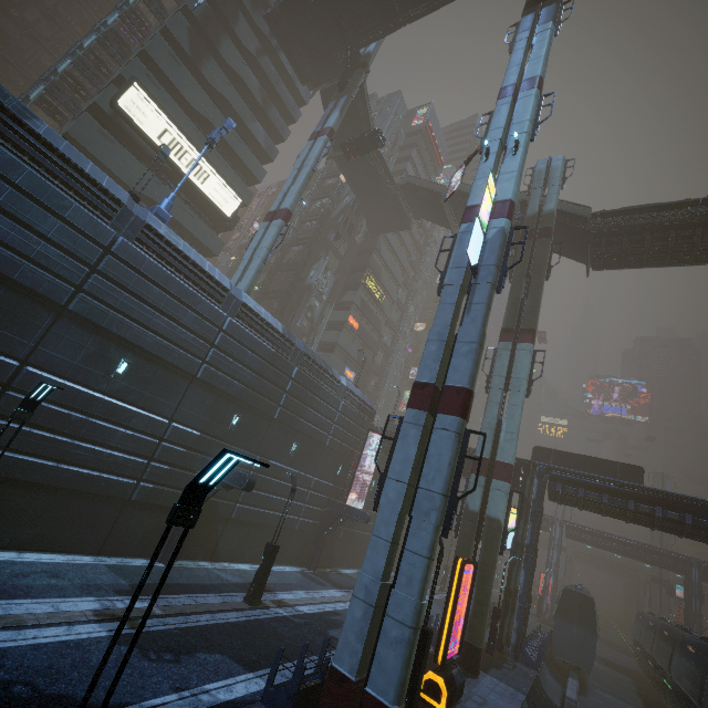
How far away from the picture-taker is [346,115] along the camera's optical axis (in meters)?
36.6

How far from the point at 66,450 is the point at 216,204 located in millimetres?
23462

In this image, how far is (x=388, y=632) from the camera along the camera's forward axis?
9.88 metres

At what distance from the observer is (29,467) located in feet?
41.5

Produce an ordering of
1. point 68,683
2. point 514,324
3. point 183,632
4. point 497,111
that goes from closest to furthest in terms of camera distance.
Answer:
point 68,683
point 183,632
point 497,111
point 514,324

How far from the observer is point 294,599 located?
18250 mm

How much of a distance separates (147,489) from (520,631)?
23566 millimetres

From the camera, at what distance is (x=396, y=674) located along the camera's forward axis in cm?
934

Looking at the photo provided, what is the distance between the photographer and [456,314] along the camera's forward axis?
47.1ft

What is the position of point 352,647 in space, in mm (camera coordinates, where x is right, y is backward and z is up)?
(-47, -10133, -8407)

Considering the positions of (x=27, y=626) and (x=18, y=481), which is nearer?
(x=27, y=626)

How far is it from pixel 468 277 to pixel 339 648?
13853 mm

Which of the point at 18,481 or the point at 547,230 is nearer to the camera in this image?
the point at 18,481

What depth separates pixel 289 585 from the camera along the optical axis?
2014 cm

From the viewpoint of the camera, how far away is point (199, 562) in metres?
18.5

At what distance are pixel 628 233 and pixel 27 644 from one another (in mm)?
36578

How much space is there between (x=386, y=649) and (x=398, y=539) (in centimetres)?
281

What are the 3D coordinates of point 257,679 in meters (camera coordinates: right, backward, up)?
(-2.85, -10.41, -9.58)

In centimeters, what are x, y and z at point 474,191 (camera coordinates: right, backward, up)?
(567, -1673, 766)

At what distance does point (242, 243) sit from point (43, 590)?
49.5 meters

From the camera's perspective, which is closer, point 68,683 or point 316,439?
point 68,683

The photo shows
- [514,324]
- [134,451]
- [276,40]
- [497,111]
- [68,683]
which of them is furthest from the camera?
[276,40]

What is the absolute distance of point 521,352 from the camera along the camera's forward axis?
75.6ft
